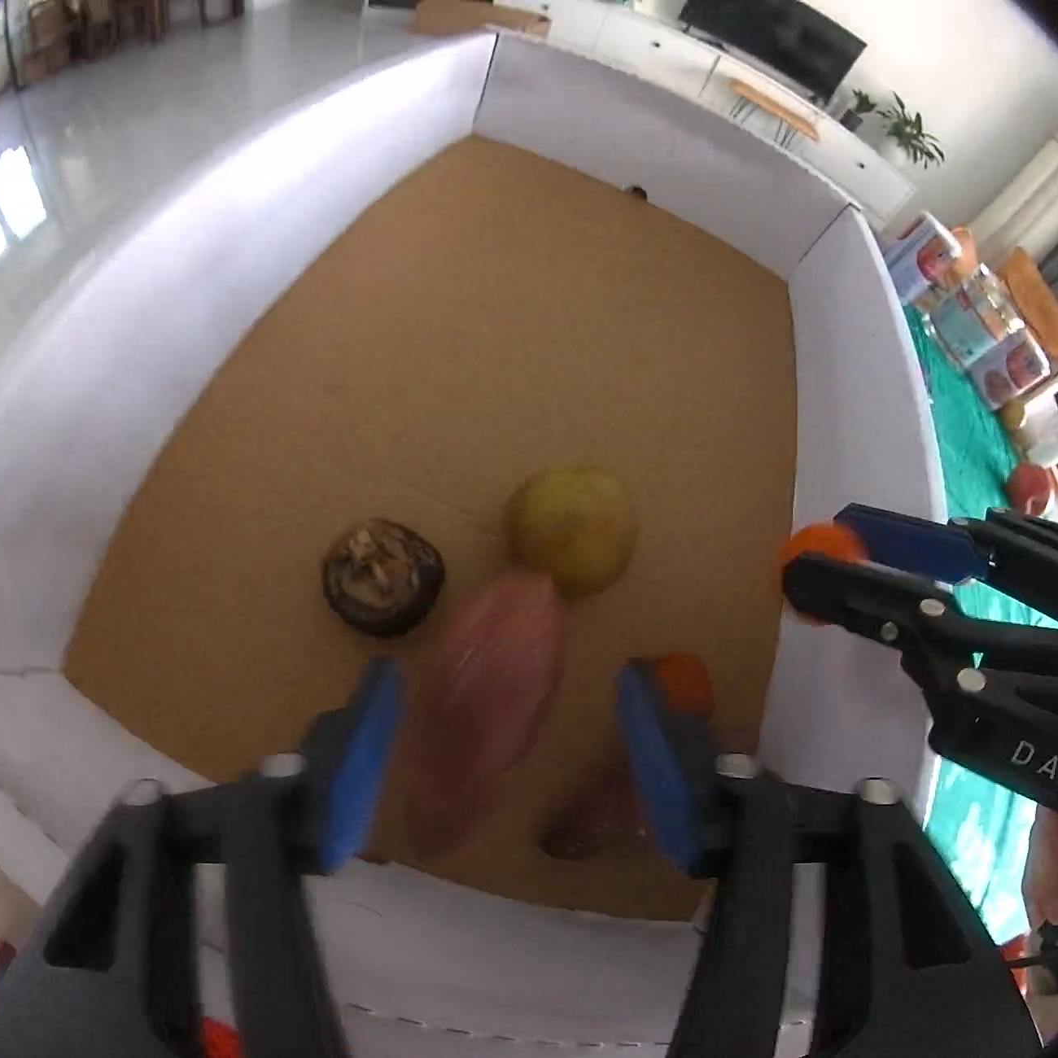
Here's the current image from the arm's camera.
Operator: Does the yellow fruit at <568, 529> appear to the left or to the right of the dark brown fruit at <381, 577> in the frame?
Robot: Right
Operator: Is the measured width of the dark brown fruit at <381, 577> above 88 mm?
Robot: No
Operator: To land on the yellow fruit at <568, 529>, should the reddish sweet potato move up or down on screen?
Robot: Up
